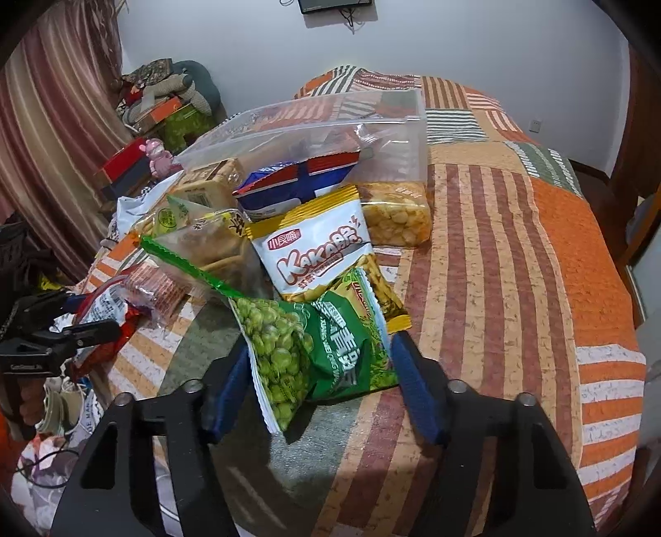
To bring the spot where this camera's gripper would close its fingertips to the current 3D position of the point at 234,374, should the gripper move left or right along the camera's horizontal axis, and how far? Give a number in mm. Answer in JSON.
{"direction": "left", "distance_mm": 33}

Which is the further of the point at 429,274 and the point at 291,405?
the point at 429,274

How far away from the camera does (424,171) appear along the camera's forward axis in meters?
0.168

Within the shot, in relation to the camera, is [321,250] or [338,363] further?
[321,250]

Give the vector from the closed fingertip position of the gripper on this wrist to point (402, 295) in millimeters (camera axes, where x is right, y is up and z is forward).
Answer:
(43, 25, 7)

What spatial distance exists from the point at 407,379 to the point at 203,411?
0.236 ft

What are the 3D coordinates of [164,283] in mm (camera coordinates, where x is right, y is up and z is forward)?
(-105, -6, 146)

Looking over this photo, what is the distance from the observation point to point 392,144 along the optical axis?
0.529 feet

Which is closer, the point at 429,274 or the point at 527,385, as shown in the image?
the point at 527,385

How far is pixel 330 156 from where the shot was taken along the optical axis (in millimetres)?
153

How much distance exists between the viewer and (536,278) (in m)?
0.122

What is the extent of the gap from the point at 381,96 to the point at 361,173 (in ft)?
0.503

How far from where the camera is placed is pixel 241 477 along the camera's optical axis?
0.083 m

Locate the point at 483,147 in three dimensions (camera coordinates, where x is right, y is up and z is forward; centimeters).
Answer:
(19.9, 15.9, 24.4)

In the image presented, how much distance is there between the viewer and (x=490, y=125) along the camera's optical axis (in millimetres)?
378

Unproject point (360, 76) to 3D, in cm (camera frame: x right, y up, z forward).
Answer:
(10.7, 56.7, 56.6)

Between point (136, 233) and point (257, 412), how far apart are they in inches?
10.76

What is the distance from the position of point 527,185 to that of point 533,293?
5.24 inches

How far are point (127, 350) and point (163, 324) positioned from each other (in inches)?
1.71

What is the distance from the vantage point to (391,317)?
125 millimetres

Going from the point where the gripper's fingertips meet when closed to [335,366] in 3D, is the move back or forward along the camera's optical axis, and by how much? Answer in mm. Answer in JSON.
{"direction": "back", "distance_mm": 33}

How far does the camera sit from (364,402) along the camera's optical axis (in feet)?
0.325

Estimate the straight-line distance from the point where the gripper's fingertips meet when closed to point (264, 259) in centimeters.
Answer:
5.5

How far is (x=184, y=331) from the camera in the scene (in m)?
0.140

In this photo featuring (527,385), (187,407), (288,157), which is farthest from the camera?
(288,157)

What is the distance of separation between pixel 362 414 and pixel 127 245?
0.366 metres

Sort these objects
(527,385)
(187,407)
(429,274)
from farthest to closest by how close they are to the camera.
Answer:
(429,274)
(527,385)
(187,407)
